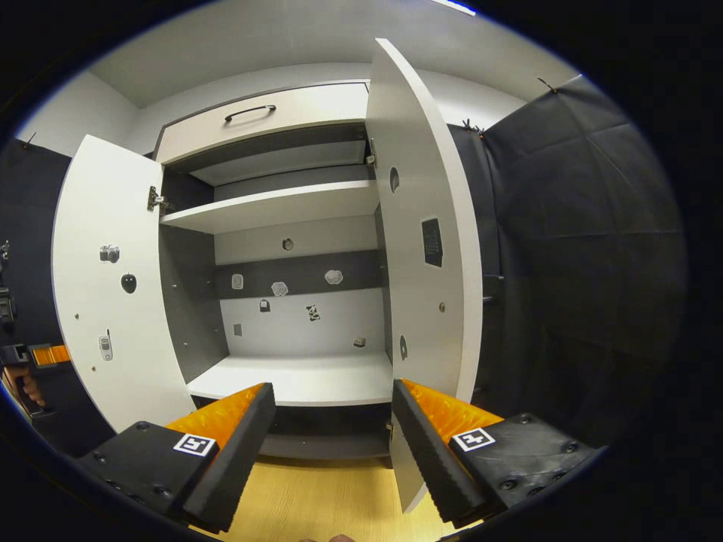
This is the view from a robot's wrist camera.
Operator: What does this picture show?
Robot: A gripper with black and orange jaws faces an open white and dark grey cabinet with stickers on its doors and back panel.
Operator: How far back from the lens is the white shoe cabinet @ (289, 207)?
Robot: Estimated at 0.445 meters.
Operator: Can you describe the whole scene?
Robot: A cabinet with white doors stands open in a room with pale walls and black sheets hanging at the sides. Its shelves are empty, but small grey and black picture stickers are dotted over the doors and back panel. Two black and orange gripper jaws reach in from the bottom, above a light wood-coloured surface.
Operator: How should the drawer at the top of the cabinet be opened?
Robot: Grip the dark curved handle on its front and pull it straight out.
Operator: What's the camera's distance to point (292, 340)?
Robot: Close to 0.632 meters.
